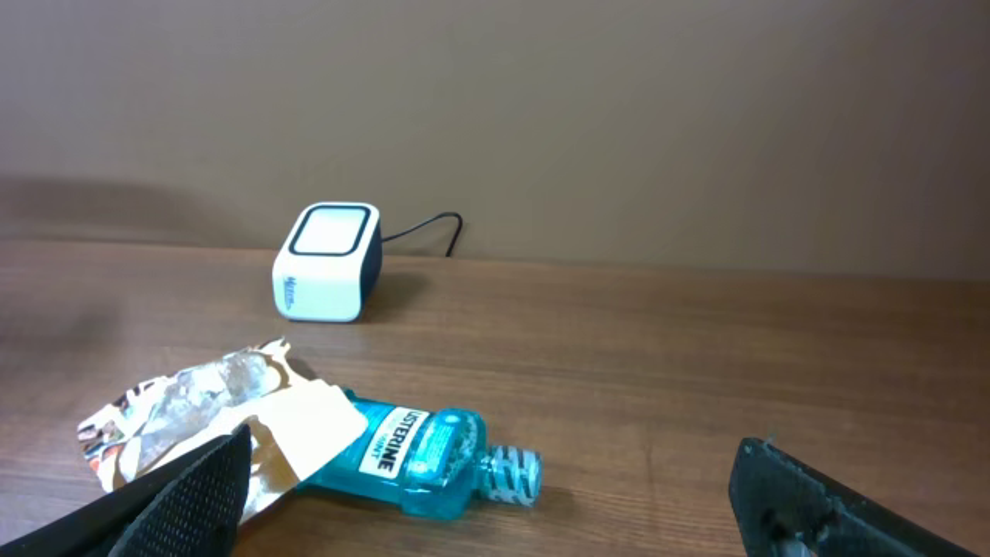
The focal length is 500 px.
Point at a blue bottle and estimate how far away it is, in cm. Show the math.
Pixel: (421, 463)
Edges: (346, 449), (541, 477)
Span in the image = √((541 − 346)² + (477 − 449)²) = 197 px
Actual span ≈ 11.3 cm
Depth = focal length × actual span / span in the image = 500 × 11.3 / 197 = 28.7 cm
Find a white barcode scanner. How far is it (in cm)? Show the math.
Pixel: (328, 262)
Edges: (276, 262), (381, 262)
Span in the image = 381 − 276 = 105 px
Actual span ≈ 10.4 cm
Depth = focal length × actual span / span in the image = 500 × 10.4 / 105 = 49.5 cm
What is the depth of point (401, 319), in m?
0.505
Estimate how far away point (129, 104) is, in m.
0.606
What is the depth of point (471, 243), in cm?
63.2
